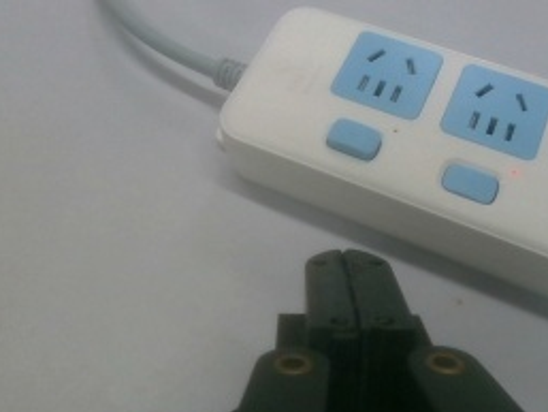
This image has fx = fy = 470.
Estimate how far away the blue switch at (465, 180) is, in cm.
15.4
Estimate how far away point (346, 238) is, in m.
0.180
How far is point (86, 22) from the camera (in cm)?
22.6
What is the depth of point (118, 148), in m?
0.198
